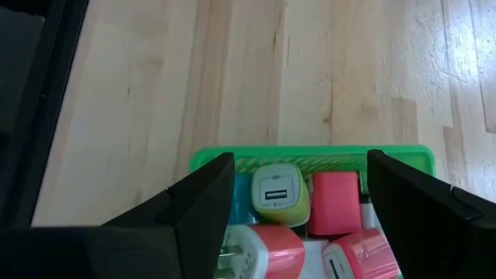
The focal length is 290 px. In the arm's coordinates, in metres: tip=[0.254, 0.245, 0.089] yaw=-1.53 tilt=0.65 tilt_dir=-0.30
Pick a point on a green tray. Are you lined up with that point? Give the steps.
Green tray: at (307, 152)
Going straight down, the gripper lands at: (274, 174)
Offset right in the picture ≈ 0.018 m
Offset up in the picture ≈ 0.012 m
Picture right, in the arm's axes = (cos(yaw), sin(yaw)) = (cos(-1.53), sin(-1.53)) = (0.041, -0.999)
Picture up, in the arm's axes = (-sin(yaw), cos(yaw)) = (0.999, 0.041)
Move = offset right × picture right + offset up × picture up = 0.018 × (0.041, -0.999) + 0.012 × (0.999, 0.041) = (0.013, -0.017) m
New position = tip + move = (0.254, 0.245) + (0.013, -0.017) = (0.267, 0.228) m
Distance to move = √(0.013² + (-0.017)²) = 0.021 m
Lined up (within 0.02 m)? 0.021 ≥ 0.02, so no
